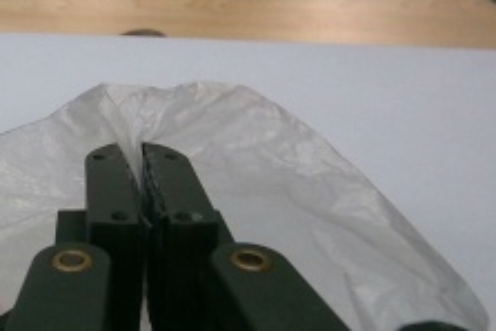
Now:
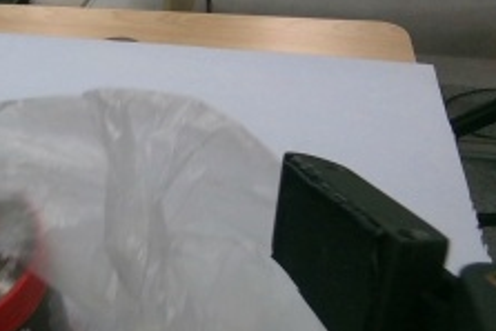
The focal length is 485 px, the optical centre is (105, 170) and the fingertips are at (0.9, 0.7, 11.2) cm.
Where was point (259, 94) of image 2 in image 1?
[315, 100]
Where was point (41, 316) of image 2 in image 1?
out of view
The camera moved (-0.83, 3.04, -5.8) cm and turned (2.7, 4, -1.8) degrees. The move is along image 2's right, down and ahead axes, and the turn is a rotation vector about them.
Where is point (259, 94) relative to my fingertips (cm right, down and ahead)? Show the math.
Same point in image 1: (315, 100)
Lens distortion: small
Without the rotation = (315, 100) rotated by (-2.7, -4, 1.8) degrees = (277, 131)
Disparity in y = 131 - 94 = 37 px
Pixels from centre = 131 - 170 = -39 px
Depth = (focal length * move down - pixels from centre * move ahead) / disparity = (485 * 3.04 - (-39) * (-5.8)) / 37 = (1474.4 - 226.2) / 37 = 1248.2 / 37 = 33.7 cm
Right of the camera = (x - centre x) * depth / focal length = (259 - 105) * 33.7 / 485 = 10.7 cm
Down from the camera = (y - centre y) * depth / focal length = (94 - 170) * 33.7 / 485 = -5.3 cm
From the fingertips = (right, down, depth) - fingertips = (10.7, -5.3, 33.7) - (0.9, 0.7, 11.2) = (9.8, -6.0, 22.5) cm
Between the fingers? no
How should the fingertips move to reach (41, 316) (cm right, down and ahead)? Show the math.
Same point in image 1: out of view, so can't triangulate
Estimated depth ~ 16.1 cm
Right of the camera = (x - centre x) * depth / focal length = (41 - 105) * 16.1 / 485 = -2.1 cm
Down from the camera = (y - centre y) * depth / focal length = (316 - 170) * 16.1 / 485 = 4.8 cm
From the fingertips = (right, down, depth) - fingertips = (-2.1, 4.8, 16.1) - (0.9, 0.7, 11.2) = (-3.0, 4.1, 4.9) cm
Between the fingers? no
